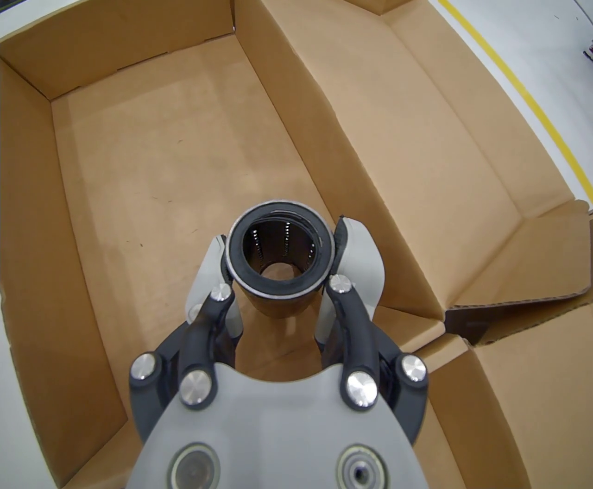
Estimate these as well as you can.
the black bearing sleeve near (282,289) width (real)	5 cm
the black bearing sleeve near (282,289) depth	10 cm
